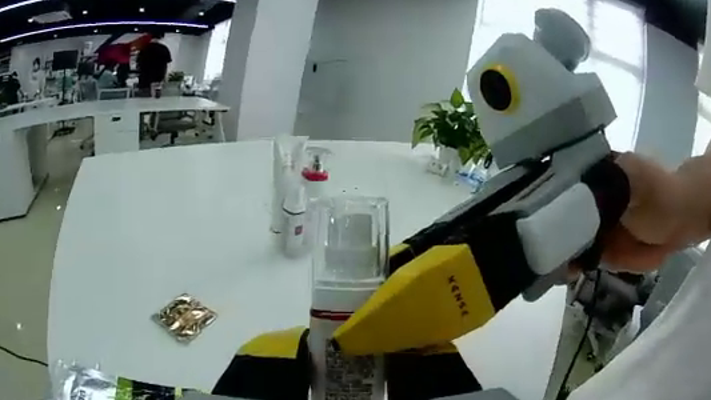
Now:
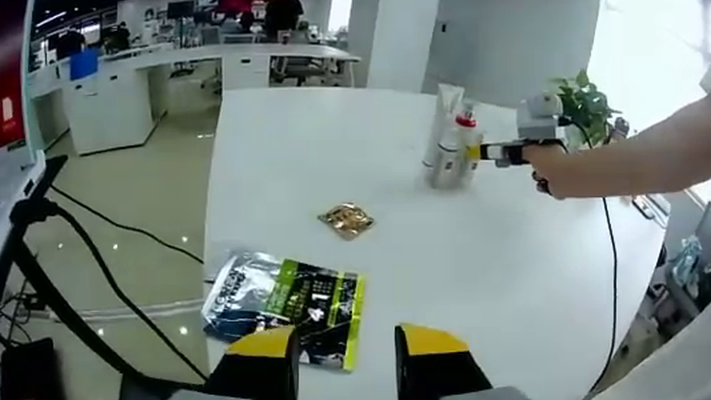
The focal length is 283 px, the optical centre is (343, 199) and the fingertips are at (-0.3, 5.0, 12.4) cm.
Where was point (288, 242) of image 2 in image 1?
[122, 352]
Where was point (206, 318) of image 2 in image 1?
out of view
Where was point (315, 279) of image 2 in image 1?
[152, 399]
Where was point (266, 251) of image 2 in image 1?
[100, 368]
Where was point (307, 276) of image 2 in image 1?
[143, 397]
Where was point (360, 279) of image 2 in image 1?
[199, 394]
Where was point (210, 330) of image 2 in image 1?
out of view
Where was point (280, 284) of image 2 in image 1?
out of view
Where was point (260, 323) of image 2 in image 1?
out of view
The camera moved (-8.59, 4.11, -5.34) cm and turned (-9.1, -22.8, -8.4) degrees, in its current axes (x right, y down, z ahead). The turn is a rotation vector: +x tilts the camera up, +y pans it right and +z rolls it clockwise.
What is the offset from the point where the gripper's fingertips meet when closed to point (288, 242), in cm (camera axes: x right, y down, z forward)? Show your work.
Same point in image 1: (122, 352)
Lens distortion: too large to triangulate
Estimated depth ≈ 34.7 cm
Right of the camera = (x − centre x) × depth / focal length = (288 − 343) × 34.7 / 283 = -6.7 cm
Down from the camera = (y − centre y) × depth / focal length = (242 − 199) × 34.7 / 283 = 5.3 cm
From the fingertips = (right, down, depth) − fingertips = (-6.7, 5.3, 34.7) − (-0.3, 5.0, 12.4) = (-6.4, 0.3, 22.3) cm
Between the fingers? no
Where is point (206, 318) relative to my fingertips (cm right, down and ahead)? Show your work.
Same point in image 1: out of view, so can't triangulate
Estimated depth ≈ 23.7 cm
Right of the camera ≈ -13.5 cm
Down from the camera ≈ 11.7 cm
From the fingertips = (right, down, depth) − fingertips = (-13.5, 11.7, 23.7) − (-0.3, 5.0, 12.4) = (-13.2, 6.7, 11.3) cm
Between the fingers? no
